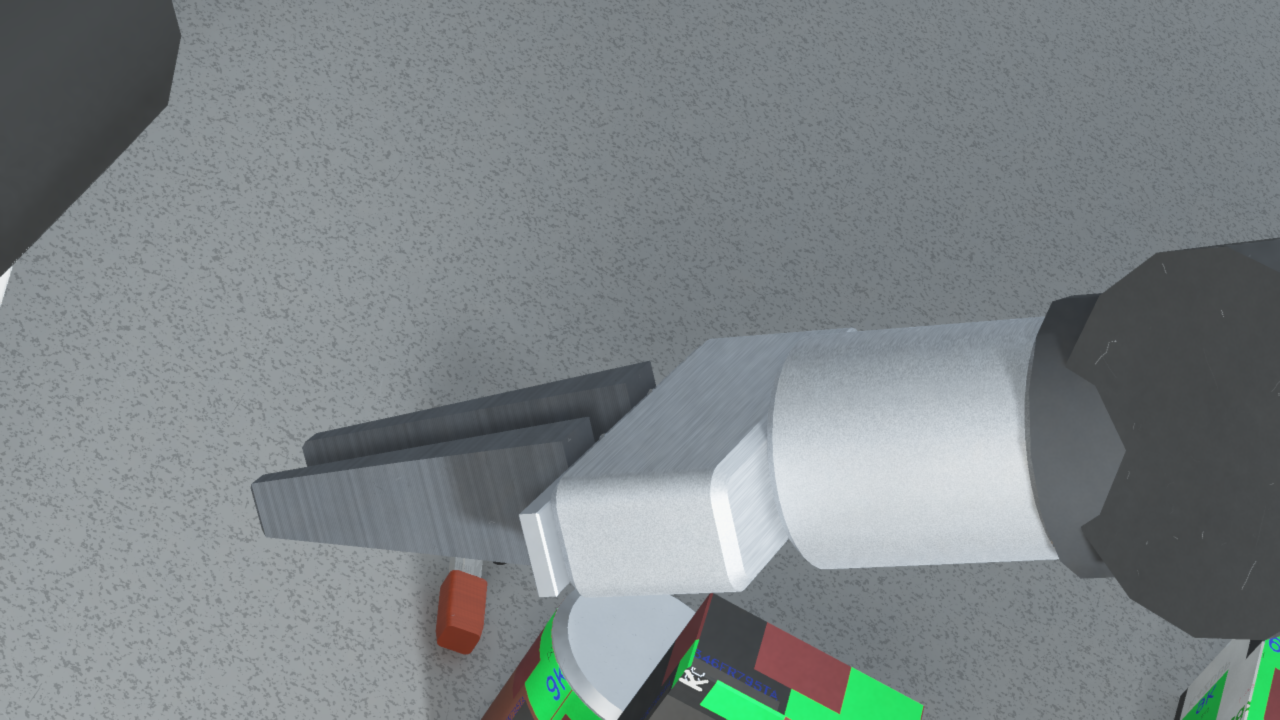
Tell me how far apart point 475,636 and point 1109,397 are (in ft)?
1.624

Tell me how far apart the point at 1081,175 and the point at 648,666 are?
2.146 ft

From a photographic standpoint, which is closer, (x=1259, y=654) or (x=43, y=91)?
(x=43, y=91)

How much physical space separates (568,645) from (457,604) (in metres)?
0.135

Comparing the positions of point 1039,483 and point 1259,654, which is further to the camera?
point 1259,654

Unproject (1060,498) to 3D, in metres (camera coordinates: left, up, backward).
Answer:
(-0.106, -0.035, -0.781)

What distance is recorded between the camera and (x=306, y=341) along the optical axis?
1.313 metres

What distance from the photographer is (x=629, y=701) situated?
1.094m

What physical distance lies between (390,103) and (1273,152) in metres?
0.592

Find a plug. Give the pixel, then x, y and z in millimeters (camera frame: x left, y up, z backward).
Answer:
[461,606], at (70, -97, -1226)

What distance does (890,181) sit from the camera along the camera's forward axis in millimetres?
1595

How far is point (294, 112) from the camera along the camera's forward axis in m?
1.414

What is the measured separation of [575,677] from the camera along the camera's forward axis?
1093 mm

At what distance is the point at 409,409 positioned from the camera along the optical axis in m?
1.313

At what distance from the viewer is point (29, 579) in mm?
1155

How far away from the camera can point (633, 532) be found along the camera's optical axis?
80.8 cm

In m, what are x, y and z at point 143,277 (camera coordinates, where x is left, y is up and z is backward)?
(0.207, 0.034, -1.294)

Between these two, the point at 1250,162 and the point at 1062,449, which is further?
the point at 1250,162
